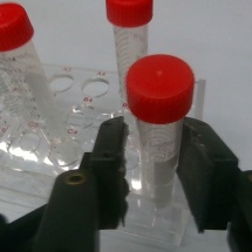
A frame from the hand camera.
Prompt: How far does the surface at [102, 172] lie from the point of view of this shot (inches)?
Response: 2.9 in

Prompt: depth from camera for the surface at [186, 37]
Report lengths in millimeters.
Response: 305 mm

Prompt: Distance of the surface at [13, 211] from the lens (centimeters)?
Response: 18.3 cm

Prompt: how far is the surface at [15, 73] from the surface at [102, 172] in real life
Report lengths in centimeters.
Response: 7.3 cm

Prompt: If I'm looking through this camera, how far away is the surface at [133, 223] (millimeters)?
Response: 172 mm

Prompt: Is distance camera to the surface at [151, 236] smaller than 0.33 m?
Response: Yes

